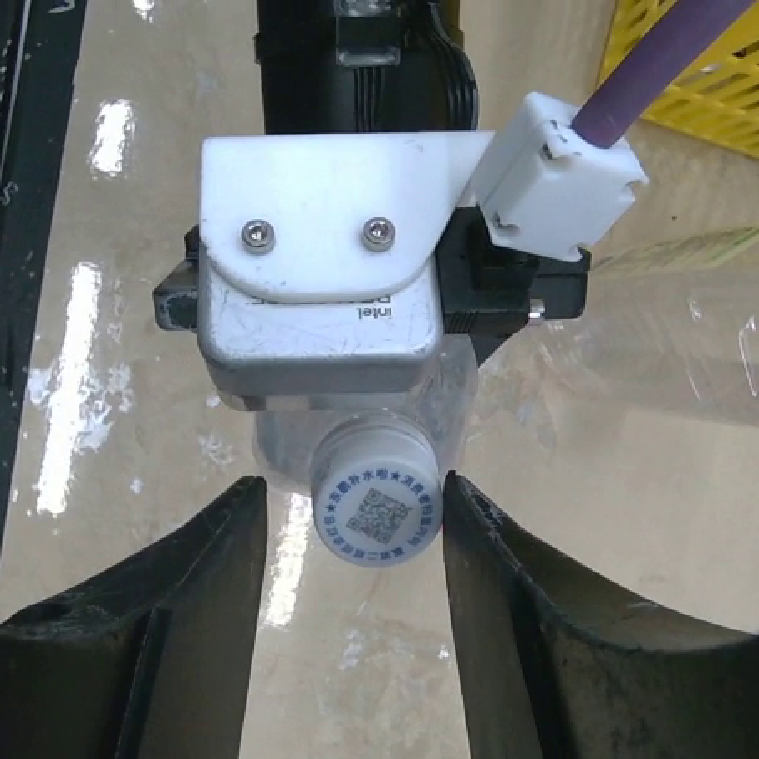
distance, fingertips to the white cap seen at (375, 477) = 9 mm.
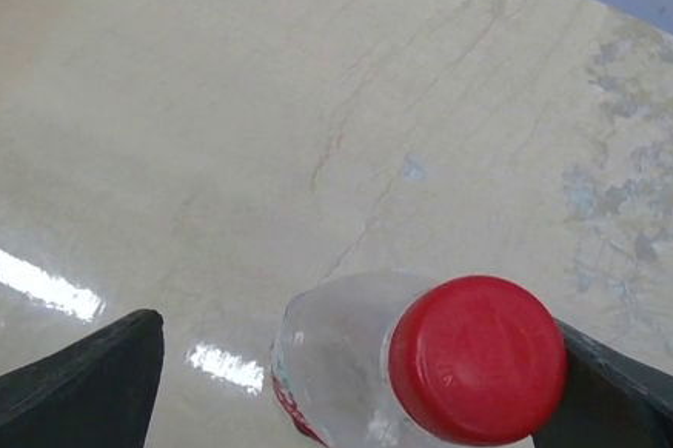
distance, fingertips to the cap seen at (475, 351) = 51 mm.
